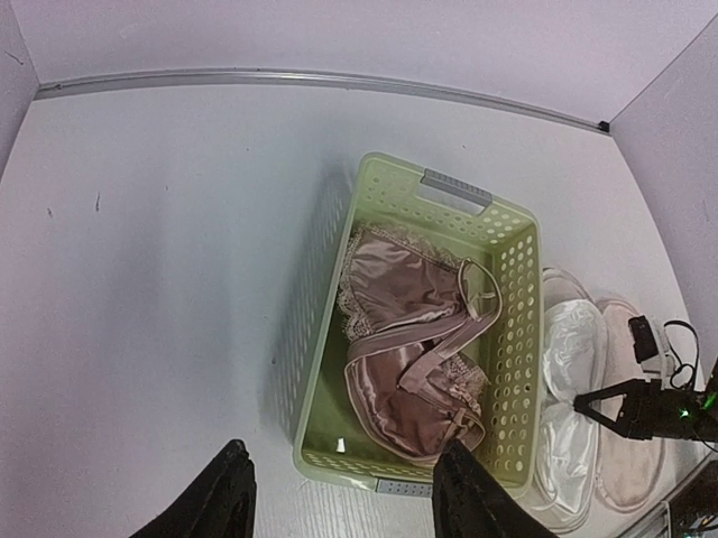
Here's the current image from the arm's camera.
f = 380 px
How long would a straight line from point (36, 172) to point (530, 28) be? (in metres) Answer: 0.732m
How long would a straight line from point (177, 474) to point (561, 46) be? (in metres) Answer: 0.801m
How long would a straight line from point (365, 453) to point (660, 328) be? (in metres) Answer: 0.359m
